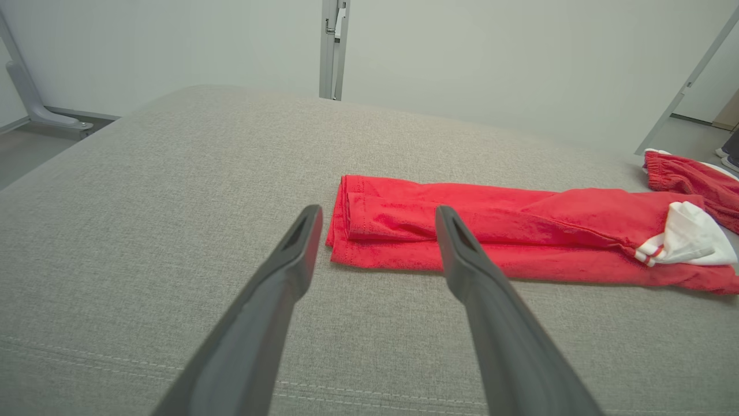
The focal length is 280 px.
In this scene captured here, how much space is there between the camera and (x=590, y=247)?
0.261m

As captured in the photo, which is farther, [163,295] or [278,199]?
[278,199]

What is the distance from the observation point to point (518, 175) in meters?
0.355

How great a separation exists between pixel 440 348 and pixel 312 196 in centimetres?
17.0

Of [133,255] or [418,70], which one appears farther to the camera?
[418,70]

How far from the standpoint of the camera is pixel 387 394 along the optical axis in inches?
7.48

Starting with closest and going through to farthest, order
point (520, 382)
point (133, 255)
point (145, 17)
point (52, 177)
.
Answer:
point (520, 382) < point (133, 255) < point (52, 177) < point (145, 17)

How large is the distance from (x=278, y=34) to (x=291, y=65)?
7.4 centimetres

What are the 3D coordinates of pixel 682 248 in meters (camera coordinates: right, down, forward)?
(0.273, 0.043, 0.232)

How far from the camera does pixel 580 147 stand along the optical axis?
48.3 centimetres

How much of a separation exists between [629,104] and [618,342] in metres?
0.794

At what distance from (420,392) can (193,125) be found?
0.382 metres

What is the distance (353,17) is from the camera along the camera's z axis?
67.0 cm

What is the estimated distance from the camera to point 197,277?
0.213m

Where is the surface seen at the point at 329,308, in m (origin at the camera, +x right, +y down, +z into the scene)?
(-0.029, 0.082, 0.212)

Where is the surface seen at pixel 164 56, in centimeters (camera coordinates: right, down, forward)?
(-53.6, -37.4, 72.2)

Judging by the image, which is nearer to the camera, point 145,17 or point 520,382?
point 520,382

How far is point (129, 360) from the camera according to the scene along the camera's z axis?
0.177 meters

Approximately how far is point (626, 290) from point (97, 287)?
1.441 ft

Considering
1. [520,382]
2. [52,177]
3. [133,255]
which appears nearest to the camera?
[520,382]

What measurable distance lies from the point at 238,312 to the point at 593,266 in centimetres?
29.1

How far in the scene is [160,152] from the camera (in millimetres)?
304

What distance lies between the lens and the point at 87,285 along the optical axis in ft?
0.651
